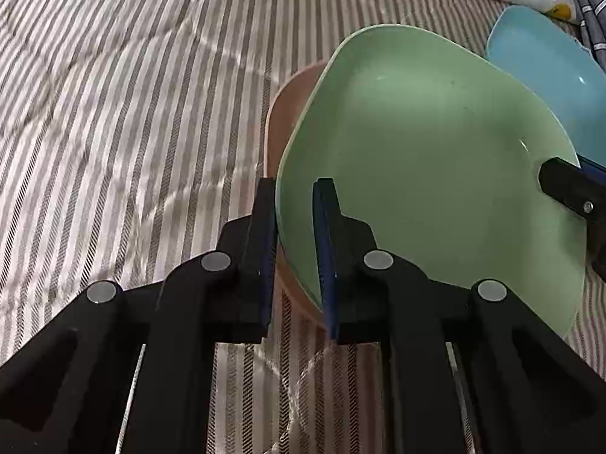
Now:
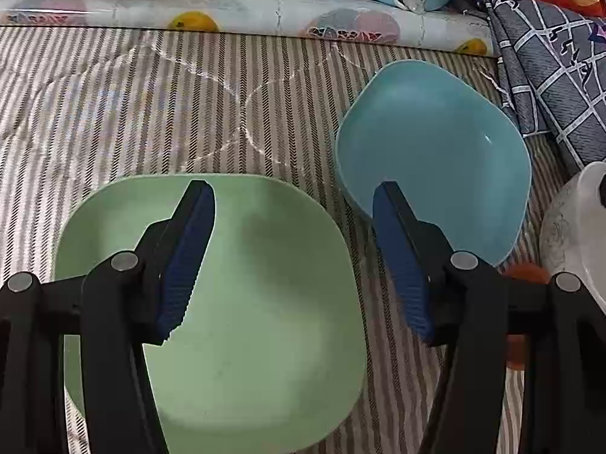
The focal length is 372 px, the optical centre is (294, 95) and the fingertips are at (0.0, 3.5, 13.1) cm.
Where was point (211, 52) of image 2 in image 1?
out of view
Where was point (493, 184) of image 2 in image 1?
[587, 117]
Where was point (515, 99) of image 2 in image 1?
[596, 55]
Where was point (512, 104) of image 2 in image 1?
[594, 58]
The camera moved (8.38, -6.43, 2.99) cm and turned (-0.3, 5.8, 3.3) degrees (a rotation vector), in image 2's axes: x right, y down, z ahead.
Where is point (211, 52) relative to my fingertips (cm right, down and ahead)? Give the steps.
In image 1: out of view, so can't triangulate
Depth ≈ 27.1 cm
Right of the camera = (x - centre x) * depth / focal length = (211 - 294) * 27.1 / 372 = -6.0 cm
Down from the camera = (y - centre y) * depth / focal length = (52 - 95) * 27.1 / 372 = -3.1 cm
Offset = (right, down, depth) - fingertips = (-6.0, -3.1, 27.1) - (0.0, 3.5, 13.1) = (-6.0, -6.6, 14.0) cm
Between the fingers? no
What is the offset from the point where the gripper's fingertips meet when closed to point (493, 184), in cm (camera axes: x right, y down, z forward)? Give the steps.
In image 1: (587, 117)
Lens distortion: too large to triangulate
Depth ≈ 24.2 cm
Right of the camera ≈ 14.8 cm
Down from the camera ≈ 6.6 cm
Offset = (right, down, depth) - fingertips = (14.8, 6.6, 24.2) - (0.0, 3.5, 13.1) = (14.8, 3.1, 11.1) cm
Between the fingers? no
